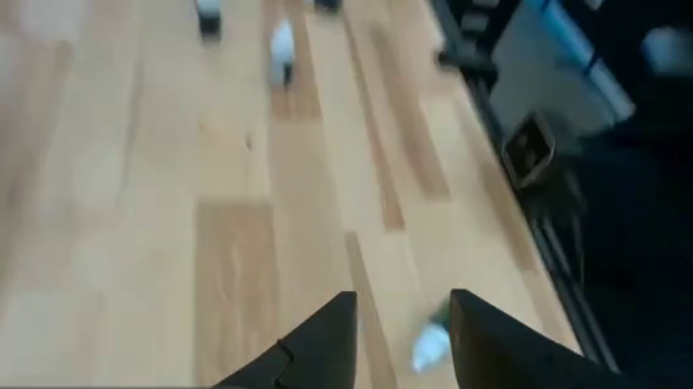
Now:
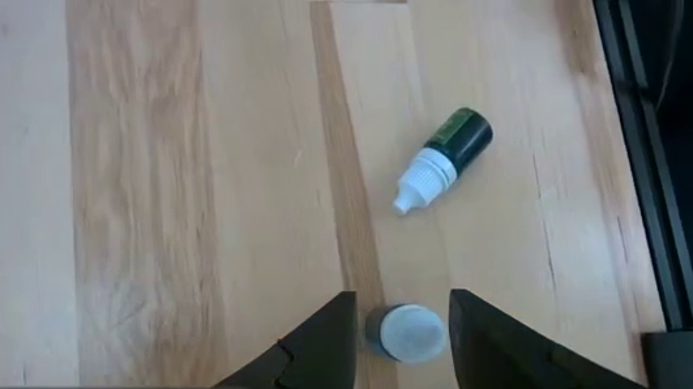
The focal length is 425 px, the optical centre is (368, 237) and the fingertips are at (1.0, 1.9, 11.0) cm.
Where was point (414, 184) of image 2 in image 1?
[424, 350]
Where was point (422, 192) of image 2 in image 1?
[430, 356]
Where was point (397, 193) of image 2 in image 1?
[412, 360]
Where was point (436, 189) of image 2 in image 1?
[440, 354]
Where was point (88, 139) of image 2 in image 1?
[204, 324]
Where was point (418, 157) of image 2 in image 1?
[425, 333]
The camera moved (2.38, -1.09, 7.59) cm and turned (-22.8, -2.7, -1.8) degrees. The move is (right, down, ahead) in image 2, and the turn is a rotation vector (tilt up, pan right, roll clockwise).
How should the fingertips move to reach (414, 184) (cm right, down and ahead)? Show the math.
Same point in image 1: (424, 350)
Lens distortion: small
With the camera's turn undone = (424, 350) rotated by (22.8, 2.7, 1.8) degrees = (442, 180)
Parallax in x = 442 - 414 = 28 px
Pixels from centre = 442 - 368 = 74 px
Depth = (focal length × move right - pixels from centre × move ahead) / parallax = (425 × 2.38 - 74 × 7.59) / 28 = (1011.5 - 561.66) / 28 = 449.84 / 28 = 16.1 cm
Right of the camera = (x - centre x) × depth / focal length = (414 - 368) × 16.1 / 425 = 1.7 cm
Down from the camera = (y - centre y) × depth / focal length = (184 - 237) × 16.1 / 425 = -2.0 cm
From the fingertips = (right, down, depth) - fingertips = (1.7, -2.0, 16.1) - (1.0, 1.9, 11.0) = (0.7, -3.9, 5.1) cm
Would the fingertips close on that exact spot? no
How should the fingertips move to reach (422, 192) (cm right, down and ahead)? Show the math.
Same point in image 1: (430, 356)
Lens distortion: small
With the camera's turn undone = (430, 356) rotated by (22.8, 2.7, 1.8) degrees = (448, 186)
Parallax in x = 448 - 422 = 26 px
Pixels from centre = 448 - 368 = 80 px
Depth = (focal length × move right - pixels from centre × move ahead) / parallax = (425 × 2.38 - 80 × 7.59) / 26 = (1011.5 - 607.2) / 26 = 404.3 / 26 = 15.6 cm
Right of the camera = (x - centre x) × depth / focal length = (422 - 368) × 15.6 / 425 = 2.0 cm
Down from the camera = (y - centre y) × depth / focal length = (192 - 237) × 15.6 / 425 = -1.7 cm
From the fingertips = (right, down, depth) - fingertips = (2.0, -1.7, 15.6) - (1.0, 1.9, 11.0) = (1.0, -3.6, 4.6) cm
Would the fingertips close on that exact spot? no
